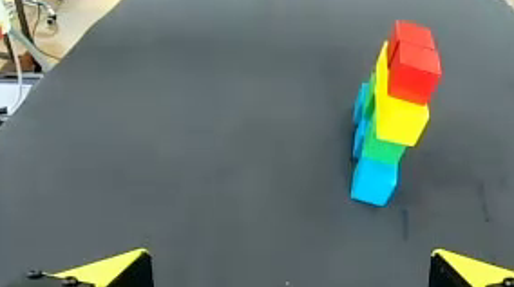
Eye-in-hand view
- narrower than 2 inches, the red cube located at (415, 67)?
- Yes.
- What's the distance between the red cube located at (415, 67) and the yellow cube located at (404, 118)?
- 1.5 inches.
